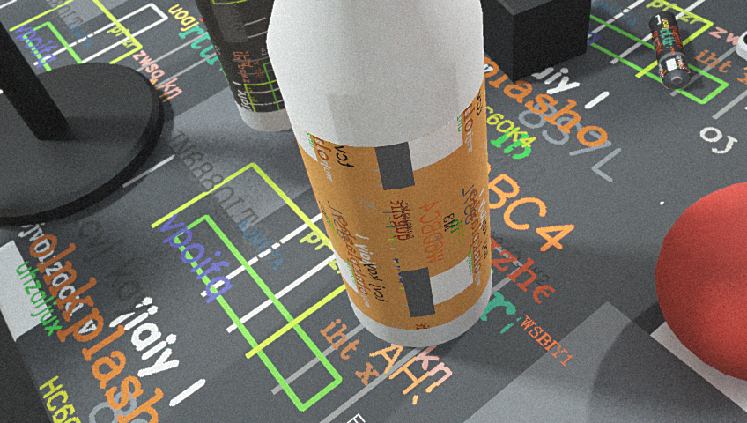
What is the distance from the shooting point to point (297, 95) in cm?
19.7

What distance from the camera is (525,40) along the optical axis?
36.8 cm

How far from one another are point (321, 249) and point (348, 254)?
3.16 inches

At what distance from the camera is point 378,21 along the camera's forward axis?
17.7cm

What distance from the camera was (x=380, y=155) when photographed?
0.203 m

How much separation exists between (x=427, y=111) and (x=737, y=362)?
0.139m

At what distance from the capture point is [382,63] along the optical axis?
0.596 feet

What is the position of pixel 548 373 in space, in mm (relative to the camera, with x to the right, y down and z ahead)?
(70, 65, 277)

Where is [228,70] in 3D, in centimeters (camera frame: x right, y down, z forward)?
(-7.7, -7.5, 36.7)

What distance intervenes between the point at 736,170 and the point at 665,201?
39mm

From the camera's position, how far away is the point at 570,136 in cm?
35.6

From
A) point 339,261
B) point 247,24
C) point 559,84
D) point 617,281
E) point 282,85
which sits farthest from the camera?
point 559,84

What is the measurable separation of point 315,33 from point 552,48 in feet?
0.762

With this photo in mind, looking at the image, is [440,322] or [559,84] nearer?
[440,322]

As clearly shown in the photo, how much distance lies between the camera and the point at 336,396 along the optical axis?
28.4cm

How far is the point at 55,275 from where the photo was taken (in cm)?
34.9

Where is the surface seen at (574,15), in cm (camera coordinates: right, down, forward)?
(10.8, -10.5, 36.9)

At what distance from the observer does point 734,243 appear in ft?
0.748

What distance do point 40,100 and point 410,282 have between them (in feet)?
0.816

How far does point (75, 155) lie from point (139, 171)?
1.40 inches

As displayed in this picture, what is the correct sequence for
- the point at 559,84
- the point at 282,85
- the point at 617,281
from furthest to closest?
the point at 559,84, the point at 617,281, the point at 282,85

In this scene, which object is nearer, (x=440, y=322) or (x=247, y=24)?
(x=440, y=322)

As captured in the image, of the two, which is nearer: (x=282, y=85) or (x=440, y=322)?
(x=282, y=85)
